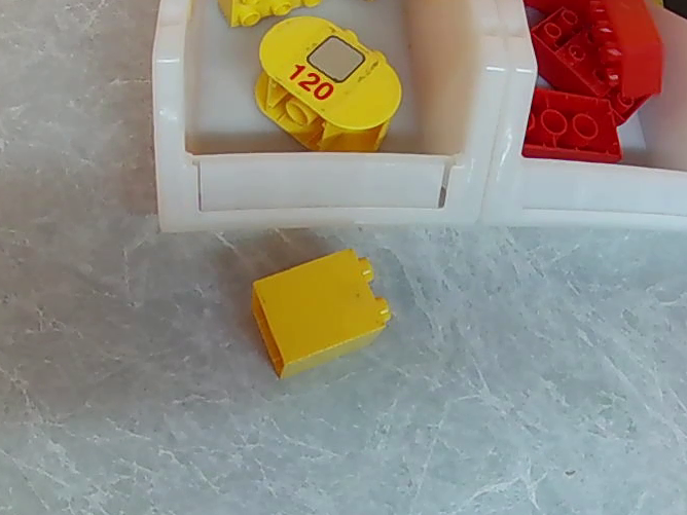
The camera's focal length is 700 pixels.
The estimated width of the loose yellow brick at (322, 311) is 4.2 centimeters.
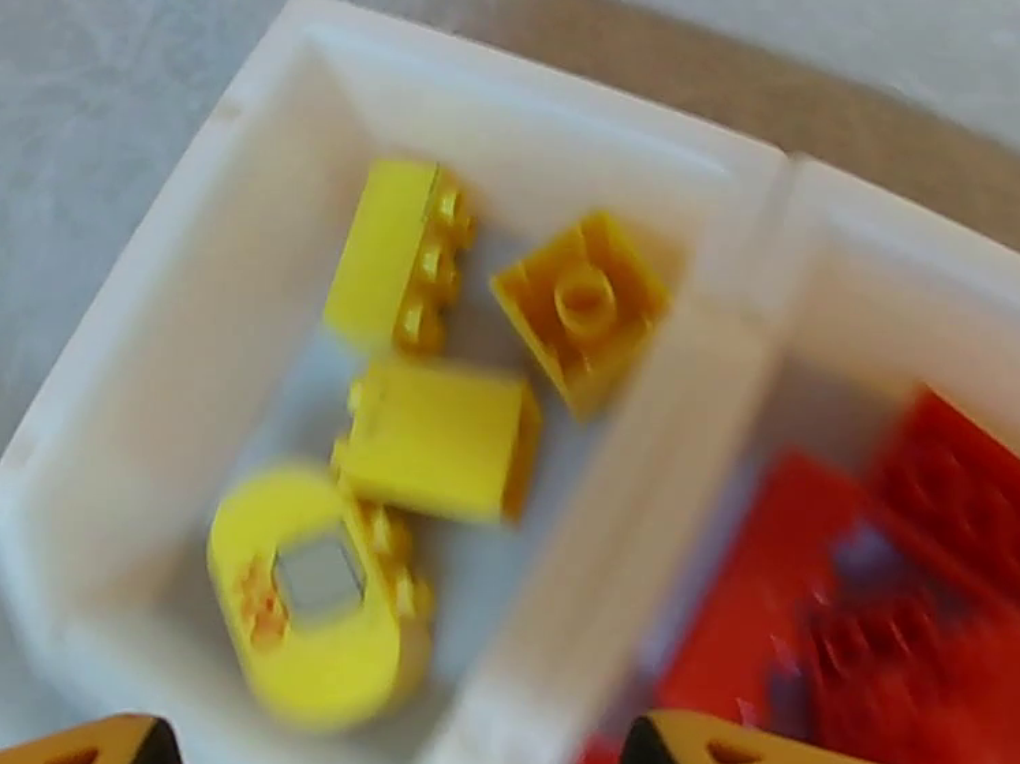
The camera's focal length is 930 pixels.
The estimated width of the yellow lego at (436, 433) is 4.4 centimeters.
